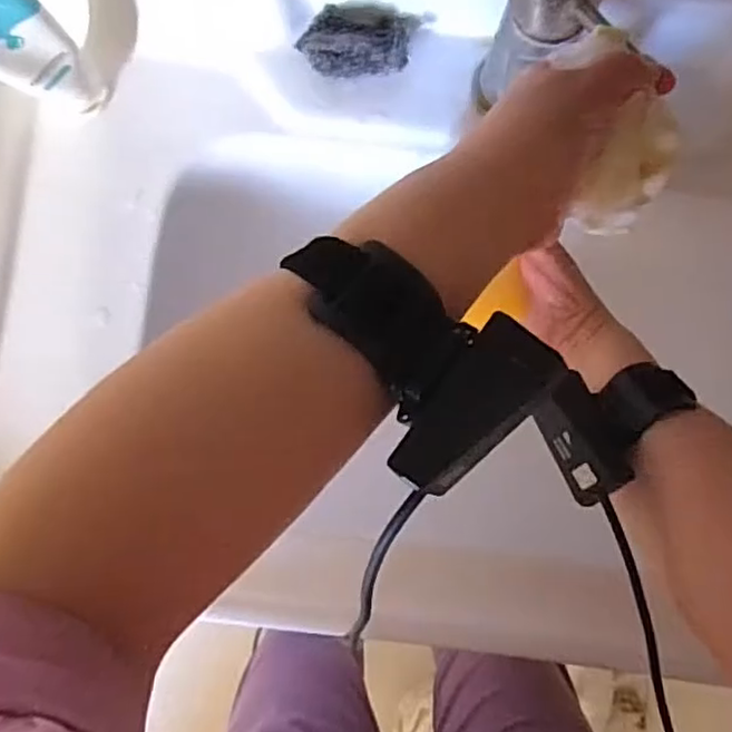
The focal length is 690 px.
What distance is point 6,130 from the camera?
1.640 ft

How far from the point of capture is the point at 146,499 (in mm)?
233

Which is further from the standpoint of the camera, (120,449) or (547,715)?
(547,715)

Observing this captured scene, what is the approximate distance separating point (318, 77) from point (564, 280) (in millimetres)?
237

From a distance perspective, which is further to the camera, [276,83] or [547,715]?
[547,715]

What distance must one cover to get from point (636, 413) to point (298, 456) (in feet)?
0.73

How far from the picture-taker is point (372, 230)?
0.828ft

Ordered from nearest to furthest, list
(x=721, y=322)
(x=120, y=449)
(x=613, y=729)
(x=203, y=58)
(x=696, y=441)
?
(x=120, y=449), (x=696, y=441), (x=203, y=58), (x=721, y=322), (x=613, y=729)

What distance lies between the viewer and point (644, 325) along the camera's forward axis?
0.59 meters

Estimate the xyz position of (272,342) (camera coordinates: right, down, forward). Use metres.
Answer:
(-0.032, -0.009, 0.240)

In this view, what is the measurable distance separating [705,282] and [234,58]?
415 millimetres

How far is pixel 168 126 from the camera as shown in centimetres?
51.3

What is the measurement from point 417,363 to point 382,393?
0.02 meters

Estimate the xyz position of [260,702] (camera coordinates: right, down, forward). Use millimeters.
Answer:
(-96, 306, 687)

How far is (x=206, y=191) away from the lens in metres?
0.53

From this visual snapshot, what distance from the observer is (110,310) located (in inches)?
20.71

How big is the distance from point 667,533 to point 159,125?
1.429 ft

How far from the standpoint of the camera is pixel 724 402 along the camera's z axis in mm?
556

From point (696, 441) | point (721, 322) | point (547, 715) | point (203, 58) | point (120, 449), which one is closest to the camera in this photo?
point (120, 449)

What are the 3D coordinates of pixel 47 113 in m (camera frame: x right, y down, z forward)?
(-0.232, -0.186, 0.505)

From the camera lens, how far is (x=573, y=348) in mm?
433

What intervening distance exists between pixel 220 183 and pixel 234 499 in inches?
13.66

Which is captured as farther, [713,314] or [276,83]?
[713,314]
